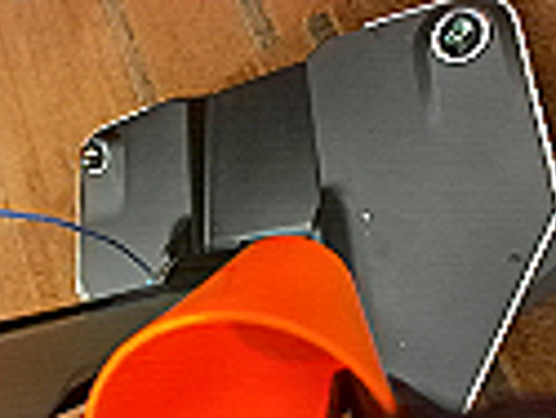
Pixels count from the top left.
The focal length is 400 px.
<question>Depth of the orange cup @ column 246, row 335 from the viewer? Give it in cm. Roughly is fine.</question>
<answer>17</answer>
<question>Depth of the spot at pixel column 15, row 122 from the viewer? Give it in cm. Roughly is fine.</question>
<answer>119</answer>
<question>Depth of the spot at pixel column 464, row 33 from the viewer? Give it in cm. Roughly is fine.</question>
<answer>40</answer>
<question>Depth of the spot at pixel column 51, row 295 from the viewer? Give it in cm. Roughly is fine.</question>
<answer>112</answer>
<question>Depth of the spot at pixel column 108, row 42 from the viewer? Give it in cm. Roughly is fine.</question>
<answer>103</answer>
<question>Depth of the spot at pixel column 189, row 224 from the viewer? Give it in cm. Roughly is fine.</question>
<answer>56</answer>
